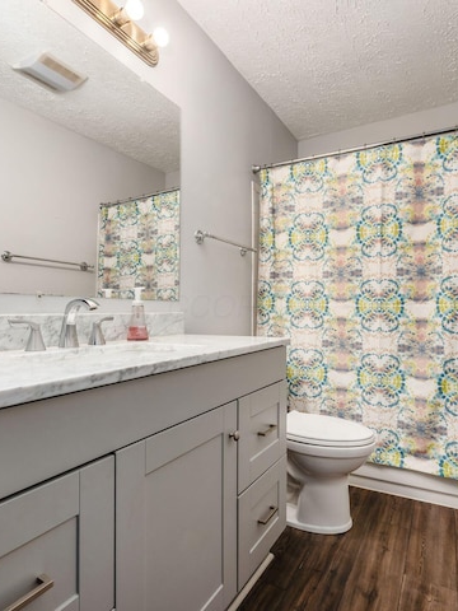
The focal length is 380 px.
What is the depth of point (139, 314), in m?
1.42
